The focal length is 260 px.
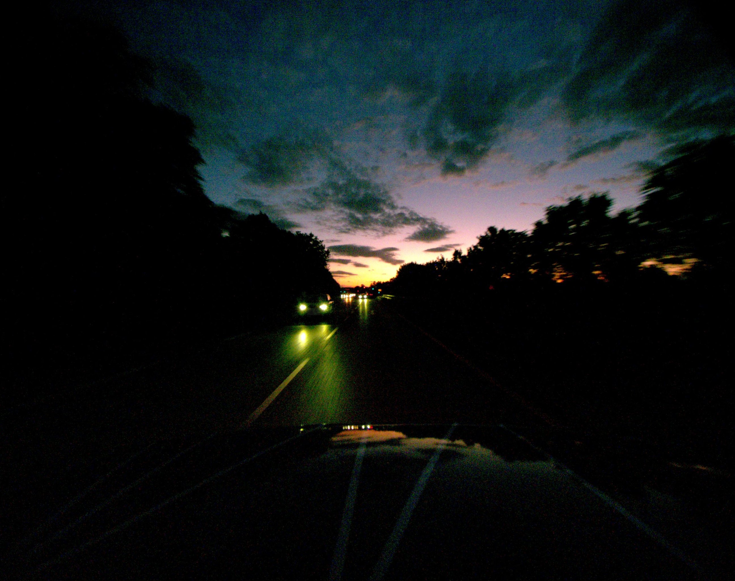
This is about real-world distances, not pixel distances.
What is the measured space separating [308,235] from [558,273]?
5456 centimetres

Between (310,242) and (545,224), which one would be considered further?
(310,242)

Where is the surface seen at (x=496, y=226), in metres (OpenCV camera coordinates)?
(17.43, -9.12, 35.33)

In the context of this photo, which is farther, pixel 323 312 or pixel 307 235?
pixel 307 235

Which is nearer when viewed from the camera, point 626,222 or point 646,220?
point 646,220

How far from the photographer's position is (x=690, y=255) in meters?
17.4

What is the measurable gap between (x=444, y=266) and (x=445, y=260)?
2.35 meters

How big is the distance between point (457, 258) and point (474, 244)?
1013 cm

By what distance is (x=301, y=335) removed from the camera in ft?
34.9

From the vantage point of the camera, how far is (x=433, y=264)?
223 ft

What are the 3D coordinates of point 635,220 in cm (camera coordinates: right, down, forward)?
(1665, -457, 1612)

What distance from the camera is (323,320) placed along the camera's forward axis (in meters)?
16.6

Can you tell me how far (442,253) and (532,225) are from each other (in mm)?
39337

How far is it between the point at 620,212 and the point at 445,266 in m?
43.5

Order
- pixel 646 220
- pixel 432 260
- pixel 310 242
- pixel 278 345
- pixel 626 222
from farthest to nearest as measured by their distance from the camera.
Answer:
pixel 432 260 > pixel 310 242 > pixel 626 222 > pixel 646 220 > pixel 278 345

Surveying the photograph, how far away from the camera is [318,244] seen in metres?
62.5

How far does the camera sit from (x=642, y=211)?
1539 centimetres

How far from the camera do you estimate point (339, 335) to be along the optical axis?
10464 mm

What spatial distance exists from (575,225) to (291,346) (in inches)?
1055

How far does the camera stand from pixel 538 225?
2466cm

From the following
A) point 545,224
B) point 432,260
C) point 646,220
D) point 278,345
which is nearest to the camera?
point 278,345

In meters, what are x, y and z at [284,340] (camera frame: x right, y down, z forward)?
(-3.17, 1.76, 9.64)

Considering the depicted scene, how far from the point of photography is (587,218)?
21315mm
